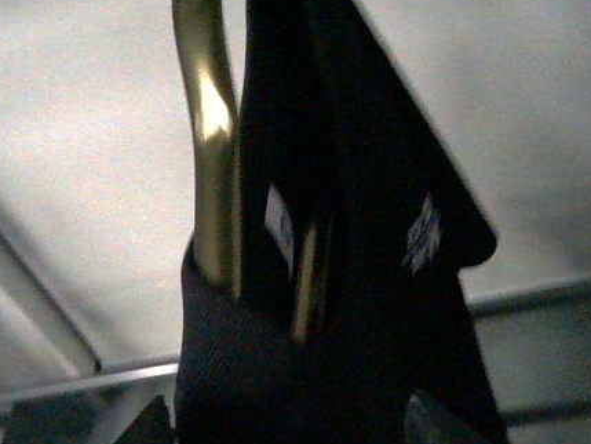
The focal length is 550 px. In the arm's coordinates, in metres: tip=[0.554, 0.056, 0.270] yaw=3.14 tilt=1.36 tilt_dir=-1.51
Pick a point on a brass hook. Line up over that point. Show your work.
Brass hook: at (204, 112)
Spot straight below the gripper: (275, 406)
Offset right in the picture ≈ 0.000 m
Offset up in the picture ≈ 0.035 m
Picture right, in the arm's axes = (cos(yaw), sin(yaw)) = (cos(3.14), sin(3.14)) = (-1.000, 0.002)
Picture up, in the arm's axes = (-sin(yaw), cos(yaw)) = (-0.002, -1.000)
Move = offset right · picture right + offset up · picture up = 0.000 · (-1.000, 0.002) + 0.035 · (-0.002, -1.000) = (0.000, -0.035) m
Target = tip + move = (0.554, 0.056) + (0.000, -0.035) = (0.554, 0.021) m
Distance to move = √(0.000² + (-0.035)²) = 0.035 m
Lined up to begin with (within 0.02 m)? 0.035 ≥ 0.02, so no
